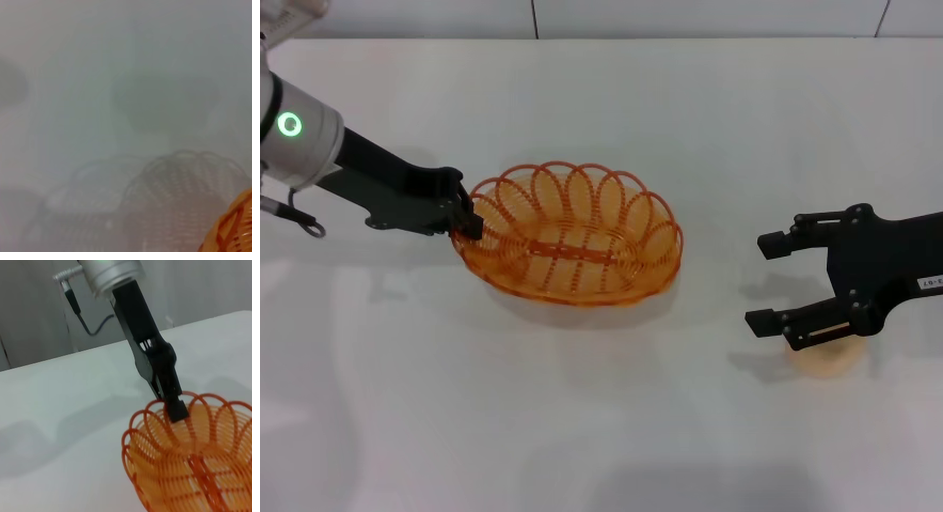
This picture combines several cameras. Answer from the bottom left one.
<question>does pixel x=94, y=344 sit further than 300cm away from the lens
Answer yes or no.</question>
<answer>no</answer>
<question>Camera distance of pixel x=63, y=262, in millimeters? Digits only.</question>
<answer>1516</answer>
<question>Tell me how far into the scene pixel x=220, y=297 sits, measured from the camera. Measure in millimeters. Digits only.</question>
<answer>1088</answer>
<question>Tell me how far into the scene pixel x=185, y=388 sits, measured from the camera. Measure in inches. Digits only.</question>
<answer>24.4</answer>
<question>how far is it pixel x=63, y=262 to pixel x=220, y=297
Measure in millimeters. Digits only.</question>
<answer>695</answer>
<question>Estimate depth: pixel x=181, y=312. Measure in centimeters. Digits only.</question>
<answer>136.3</answer>
